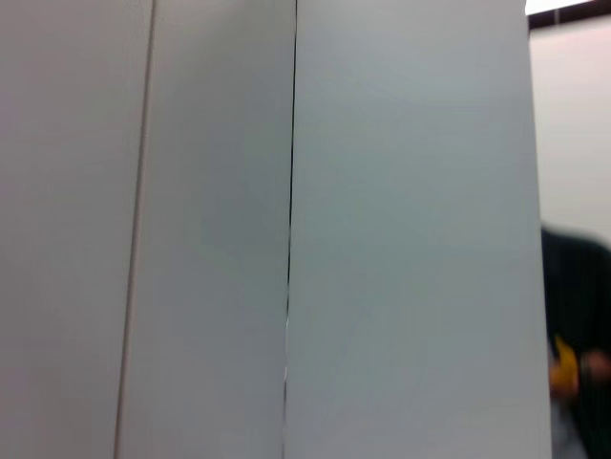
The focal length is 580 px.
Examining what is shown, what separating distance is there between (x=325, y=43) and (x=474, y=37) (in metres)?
0.275

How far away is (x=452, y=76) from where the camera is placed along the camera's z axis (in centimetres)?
101.7

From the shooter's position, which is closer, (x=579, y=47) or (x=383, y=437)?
(x=383, y=437)

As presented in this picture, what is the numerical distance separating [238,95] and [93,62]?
315 millimetres

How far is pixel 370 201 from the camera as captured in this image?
1.020 metres

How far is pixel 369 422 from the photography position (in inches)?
37.24

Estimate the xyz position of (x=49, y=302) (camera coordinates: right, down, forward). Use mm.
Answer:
(-236, 67, 555)

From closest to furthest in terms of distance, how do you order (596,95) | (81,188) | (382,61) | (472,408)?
(81,188)
(472,408)
(382,61)
(596,95)

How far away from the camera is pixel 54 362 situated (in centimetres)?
57.1

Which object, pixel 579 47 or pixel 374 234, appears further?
pixel 579 47

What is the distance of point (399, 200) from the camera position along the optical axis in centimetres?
100.2

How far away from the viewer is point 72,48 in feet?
1.939

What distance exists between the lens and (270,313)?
970 millimetres

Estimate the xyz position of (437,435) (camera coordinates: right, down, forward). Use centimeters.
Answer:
(21.4, 31.5, 90.6)

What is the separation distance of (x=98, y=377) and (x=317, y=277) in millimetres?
487

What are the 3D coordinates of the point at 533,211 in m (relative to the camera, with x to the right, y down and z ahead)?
(0.369, -0.032, 0.923)

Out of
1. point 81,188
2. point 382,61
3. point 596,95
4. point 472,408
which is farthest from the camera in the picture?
point 596,95

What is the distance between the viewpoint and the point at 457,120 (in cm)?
99.8

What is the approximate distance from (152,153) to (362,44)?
1.802 ft

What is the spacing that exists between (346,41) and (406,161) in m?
0.271

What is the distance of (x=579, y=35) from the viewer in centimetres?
219.8

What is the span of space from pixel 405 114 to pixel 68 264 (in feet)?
2.174
